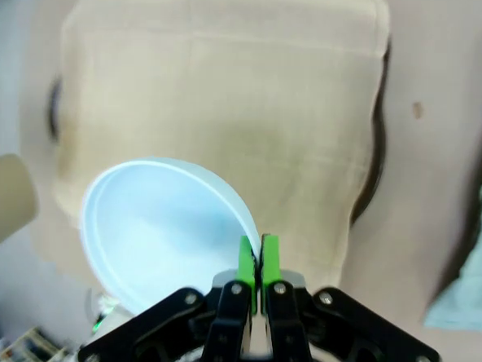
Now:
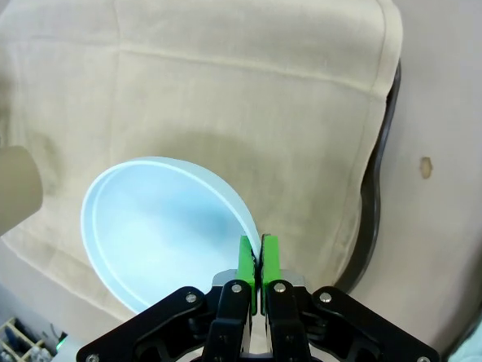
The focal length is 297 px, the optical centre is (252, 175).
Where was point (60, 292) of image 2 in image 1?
hidden
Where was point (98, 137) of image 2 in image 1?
[171, 102]
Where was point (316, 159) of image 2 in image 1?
[338, 104]
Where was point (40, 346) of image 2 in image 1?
[63, 353]
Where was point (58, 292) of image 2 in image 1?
hidden
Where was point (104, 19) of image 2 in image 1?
[178, 15]
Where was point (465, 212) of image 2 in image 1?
[453, 144]
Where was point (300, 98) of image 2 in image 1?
[325, 64]
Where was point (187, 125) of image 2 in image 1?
[246, 88]
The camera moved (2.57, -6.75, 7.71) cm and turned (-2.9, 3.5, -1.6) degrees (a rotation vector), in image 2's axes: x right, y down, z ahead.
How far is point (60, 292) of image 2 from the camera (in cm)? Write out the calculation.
Match in image 1: hidden, so can't triangulate
Depth ≈ 32.0 cm
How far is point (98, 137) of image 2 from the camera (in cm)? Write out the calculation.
Match in image 1: (171, 102)
Lens distortion: too large to triangulate
Depth ≈ 22.9 cm
